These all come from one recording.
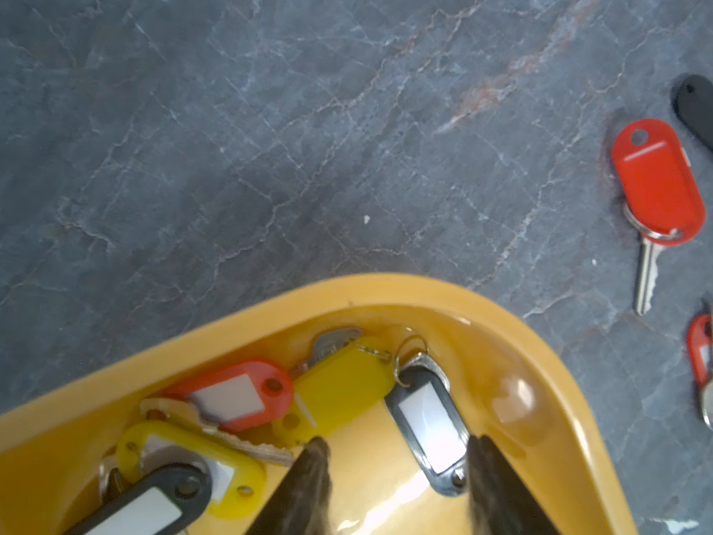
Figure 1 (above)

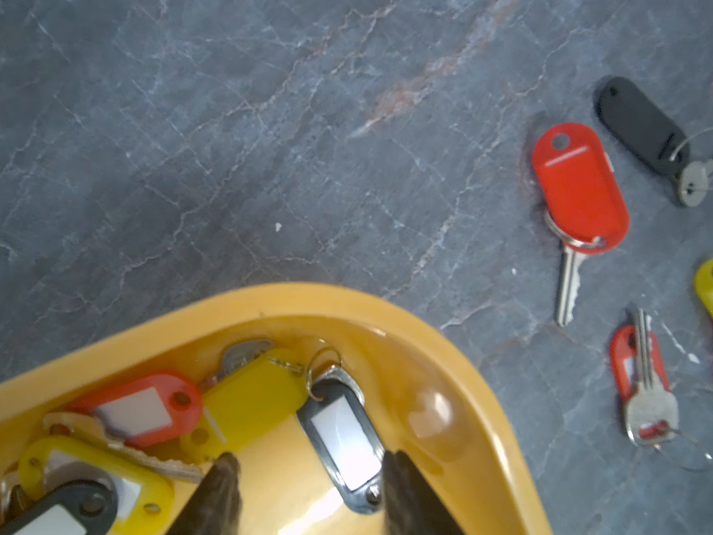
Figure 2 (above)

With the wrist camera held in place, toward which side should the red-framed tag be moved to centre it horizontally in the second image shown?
left
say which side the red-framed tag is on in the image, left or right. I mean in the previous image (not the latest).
right
